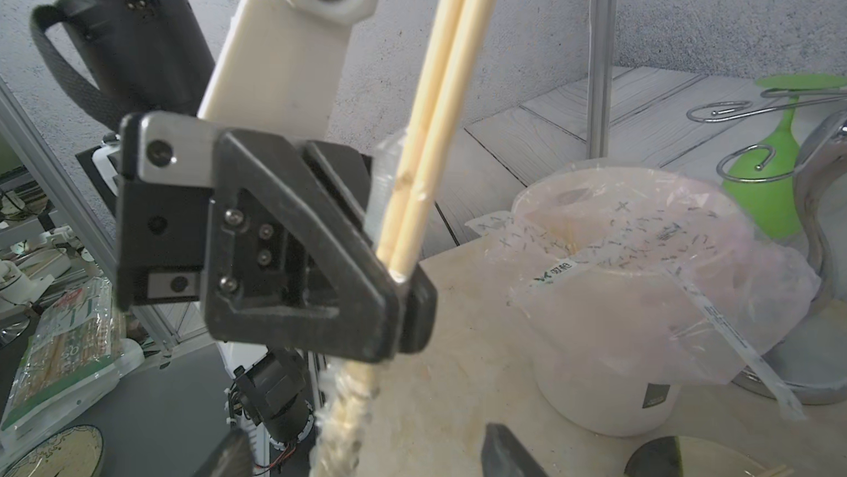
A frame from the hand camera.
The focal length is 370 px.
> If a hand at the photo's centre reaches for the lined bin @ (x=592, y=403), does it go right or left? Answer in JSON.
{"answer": "right"}
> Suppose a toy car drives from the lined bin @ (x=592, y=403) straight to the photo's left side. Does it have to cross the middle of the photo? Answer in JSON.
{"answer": "yes"}
